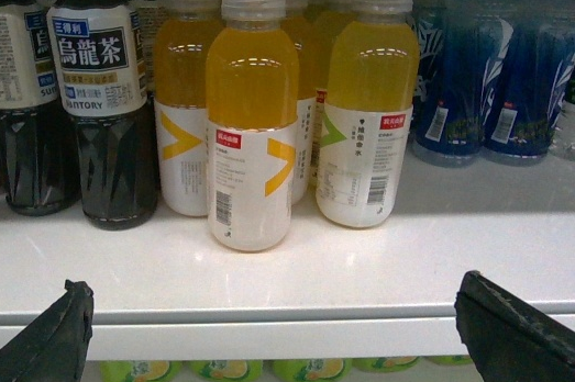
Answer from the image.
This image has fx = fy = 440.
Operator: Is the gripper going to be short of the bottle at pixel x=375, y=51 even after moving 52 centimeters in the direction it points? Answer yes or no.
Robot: No
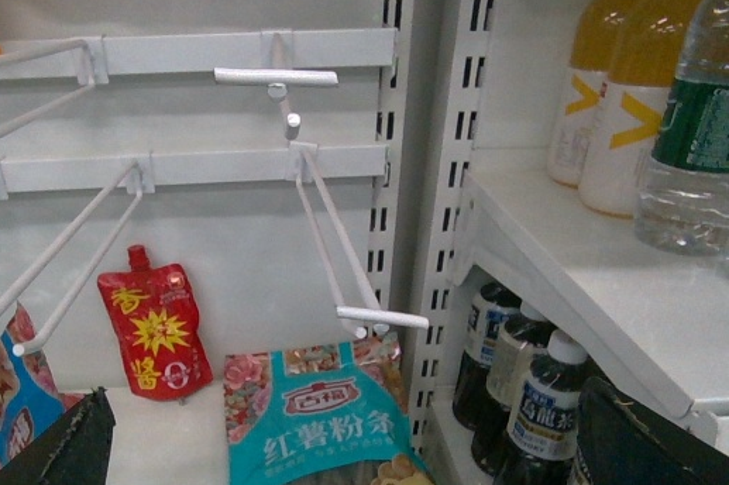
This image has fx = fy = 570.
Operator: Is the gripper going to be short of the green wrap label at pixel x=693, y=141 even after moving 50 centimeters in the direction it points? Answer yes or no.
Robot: No
